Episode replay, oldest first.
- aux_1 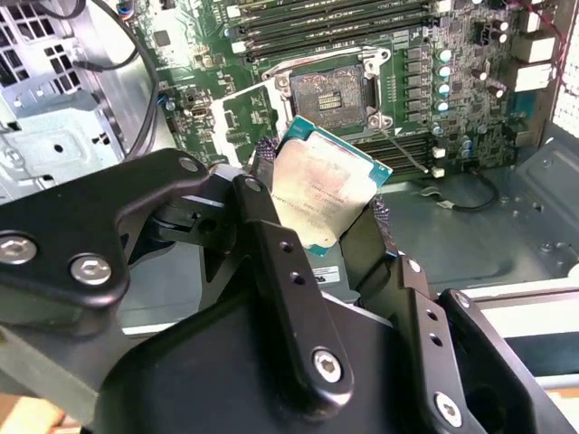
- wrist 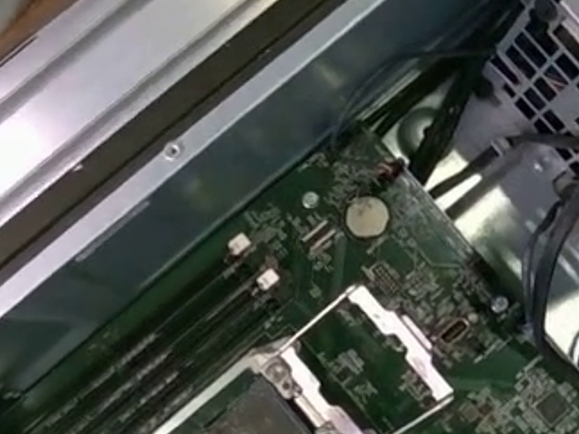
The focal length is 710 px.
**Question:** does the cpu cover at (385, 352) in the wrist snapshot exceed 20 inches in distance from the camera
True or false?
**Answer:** False.

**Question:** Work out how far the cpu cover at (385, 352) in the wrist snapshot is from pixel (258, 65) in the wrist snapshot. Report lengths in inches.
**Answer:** 7.0

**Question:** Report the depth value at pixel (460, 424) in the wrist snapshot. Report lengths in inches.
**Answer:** 12.7

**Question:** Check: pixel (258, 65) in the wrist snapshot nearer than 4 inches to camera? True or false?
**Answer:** False.

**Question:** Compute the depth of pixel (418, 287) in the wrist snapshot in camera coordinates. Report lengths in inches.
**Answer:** 13.1

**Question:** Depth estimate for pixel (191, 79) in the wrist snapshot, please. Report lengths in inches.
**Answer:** 7.5

